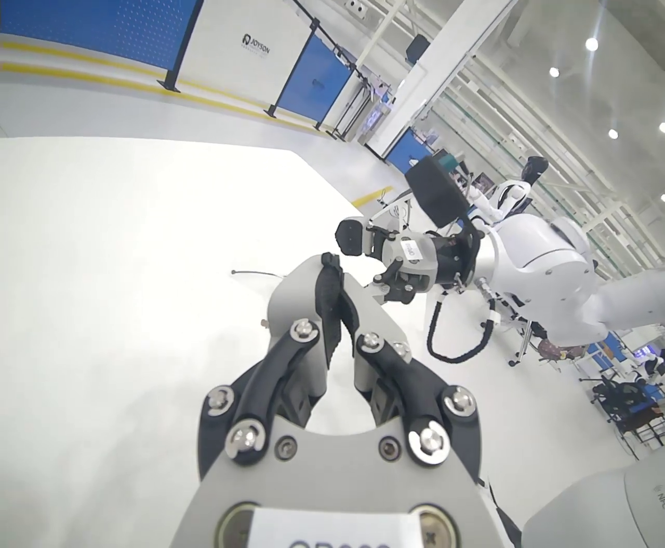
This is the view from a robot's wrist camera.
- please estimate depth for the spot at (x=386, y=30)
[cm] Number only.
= 424
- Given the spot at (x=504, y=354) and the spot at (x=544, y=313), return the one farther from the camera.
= spot at (x=504, y=354)
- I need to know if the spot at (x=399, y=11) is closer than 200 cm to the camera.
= Nope
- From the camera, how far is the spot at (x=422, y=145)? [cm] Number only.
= 511
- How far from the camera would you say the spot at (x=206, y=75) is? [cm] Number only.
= 215
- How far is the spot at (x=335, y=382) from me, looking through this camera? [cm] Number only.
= 31
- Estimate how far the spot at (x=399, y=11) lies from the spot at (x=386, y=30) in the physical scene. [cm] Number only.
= 34
